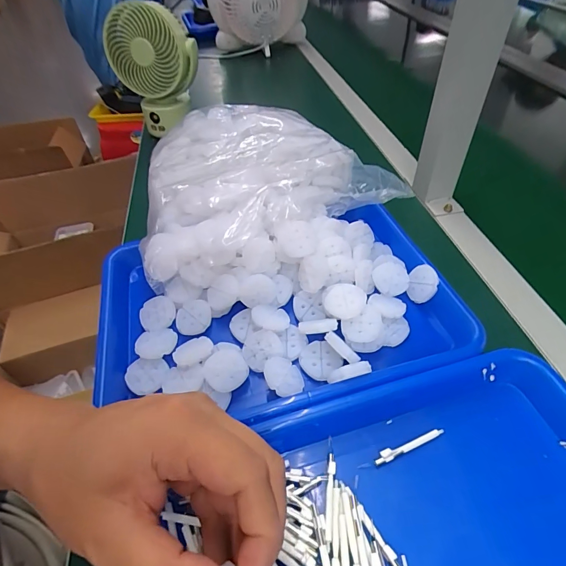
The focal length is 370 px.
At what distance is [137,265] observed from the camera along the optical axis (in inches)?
16.59

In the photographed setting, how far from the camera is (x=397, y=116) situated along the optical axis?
1.377m

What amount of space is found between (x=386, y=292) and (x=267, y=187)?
6.27 inches

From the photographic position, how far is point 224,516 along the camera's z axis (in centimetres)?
20.2

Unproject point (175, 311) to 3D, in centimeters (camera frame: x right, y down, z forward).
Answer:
(-10.8, 2.9, 37.0)

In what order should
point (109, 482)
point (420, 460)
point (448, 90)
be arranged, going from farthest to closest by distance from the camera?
point (448, 90) > point (420, 460) > point (109, 482)

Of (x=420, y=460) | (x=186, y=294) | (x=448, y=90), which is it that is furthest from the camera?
(x=448, y=90)

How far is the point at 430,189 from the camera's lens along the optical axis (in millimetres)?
486

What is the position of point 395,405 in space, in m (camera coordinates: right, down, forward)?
(0.091, 0.099, 0.296)

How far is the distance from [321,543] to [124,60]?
66.4 cm

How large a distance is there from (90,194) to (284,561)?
1098 mm

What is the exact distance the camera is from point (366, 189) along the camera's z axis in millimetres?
387

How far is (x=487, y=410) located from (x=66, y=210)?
1191 mm

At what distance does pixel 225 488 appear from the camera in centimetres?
16.8

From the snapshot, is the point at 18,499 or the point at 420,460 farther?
the point at 18,499

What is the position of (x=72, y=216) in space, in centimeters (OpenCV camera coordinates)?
(-64.0, -20.1, 111.2)

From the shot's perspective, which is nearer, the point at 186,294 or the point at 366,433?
the point at 366,433

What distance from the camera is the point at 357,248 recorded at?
0.387m

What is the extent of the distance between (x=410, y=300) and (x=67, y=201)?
1078 mm

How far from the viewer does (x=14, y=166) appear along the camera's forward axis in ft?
3.571

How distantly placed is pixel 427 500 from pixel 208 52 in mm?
1144

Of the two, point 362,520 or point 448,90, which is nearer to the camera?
point 362,520

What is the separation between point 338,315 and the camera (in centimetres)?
33.4
